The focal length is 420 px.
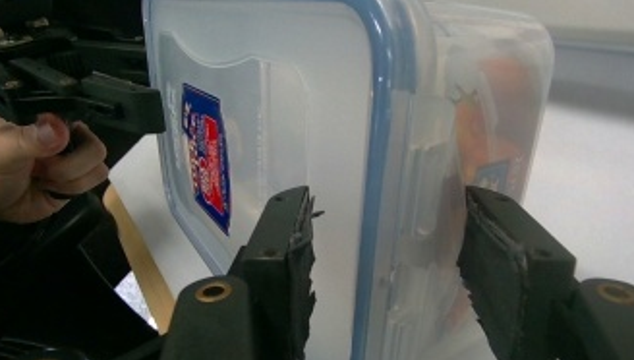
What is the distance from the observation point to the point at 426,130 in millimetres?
85

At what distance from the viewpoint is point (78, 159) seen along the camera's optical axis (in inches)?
11.80

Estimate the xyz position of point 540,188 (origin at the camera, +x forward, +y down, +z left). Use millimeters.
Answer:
(193, 4, -107)

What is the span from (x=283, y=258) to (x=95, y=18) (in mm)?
1232

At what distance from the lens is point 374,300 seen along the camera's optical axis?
0.092 metres

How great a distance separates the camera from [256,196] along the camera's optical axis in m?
0.180

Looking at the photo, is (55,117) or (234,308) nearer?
(234,308)

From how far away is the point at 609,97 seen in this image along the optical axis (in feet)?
0.651

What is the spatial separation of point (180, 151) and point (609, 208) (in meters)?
0.218

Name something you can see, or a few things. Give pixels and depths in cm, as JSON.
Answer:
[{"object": "red-and-blue sticker", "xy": [205, 155], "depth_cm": 21.8}]

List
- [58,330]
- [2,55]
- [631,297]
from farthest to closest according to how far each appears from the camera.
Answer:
[58,330]
[2,55]
[631,297]

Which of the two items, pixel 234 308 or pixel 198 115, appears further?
pixel 198 115

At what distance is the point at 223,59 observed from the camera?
7.10 inches

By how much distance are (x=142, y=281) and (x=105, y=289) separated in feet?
0.570

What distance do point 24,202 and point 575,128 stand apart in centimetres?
35.7

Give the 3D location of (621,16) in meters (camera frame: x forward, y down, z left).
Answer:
(0.204, -0.083, -0.155)

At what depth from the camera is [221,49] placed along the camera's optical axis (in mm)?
179

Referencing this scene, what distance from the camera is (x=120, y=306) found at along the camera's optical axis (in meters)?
0.490
